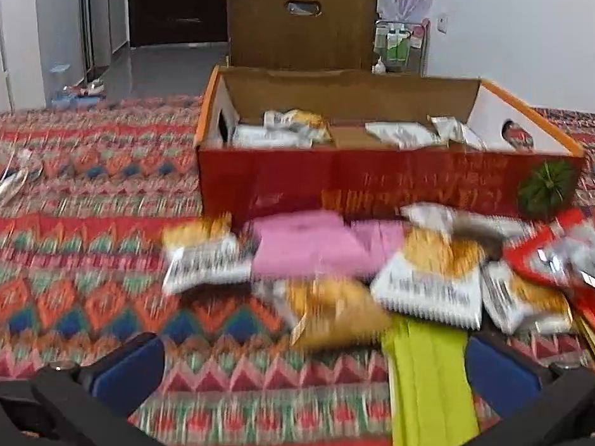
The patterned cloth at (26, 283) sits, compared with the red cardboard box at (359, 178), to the left in the photo.
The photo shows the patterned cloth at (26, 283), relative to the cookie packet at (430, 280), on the left.
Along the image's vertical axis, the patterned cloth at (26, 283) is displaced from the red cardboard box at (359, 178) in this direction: down.
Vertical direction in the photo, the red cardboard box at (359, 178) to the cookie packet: down.
